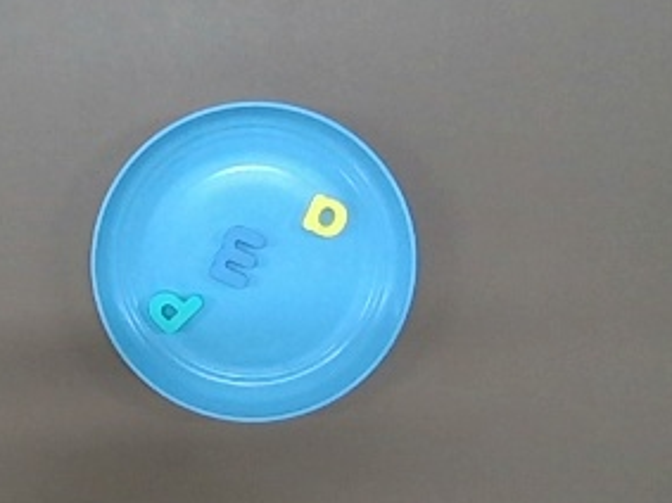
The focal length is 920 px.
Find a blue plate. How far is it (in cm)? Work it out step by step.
Location: (257, 243)
Endpoints: (91, 262), (416, 262)
Apparent size = 416 - 91 = 325 px
Actual size ≈ 19.7 cm
Distance = focal length · actual size / apparent size = 920 · 19.7 / 325 = 55.8 cm
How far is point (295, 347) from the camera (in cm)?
58.3
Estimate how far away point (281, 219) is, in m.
0.573
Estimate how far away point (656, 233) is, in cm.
58.8
